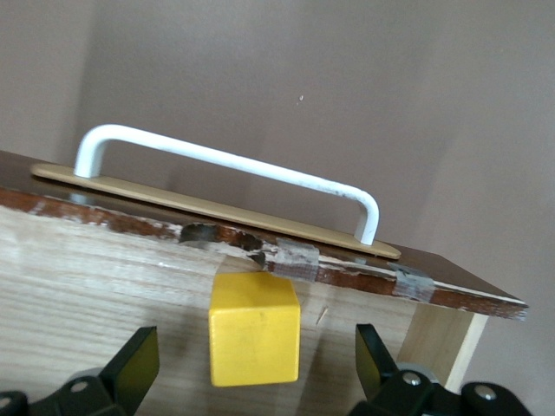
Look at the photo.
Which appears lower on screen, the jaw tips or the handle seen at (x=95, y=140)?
the jaw tips
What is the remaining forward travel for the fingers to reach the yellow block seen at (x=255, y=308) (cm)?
1.3
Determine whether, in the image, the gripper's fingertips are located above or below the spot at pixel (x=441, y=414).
above
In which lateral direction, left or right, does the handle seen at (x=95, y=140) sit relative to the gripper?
left
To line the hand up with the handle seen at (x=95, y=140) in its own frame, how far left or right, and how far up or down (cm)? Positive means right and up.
-8.1, 9.3
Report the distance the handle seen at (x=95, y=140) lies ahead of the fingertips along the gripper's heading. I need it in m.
0.014
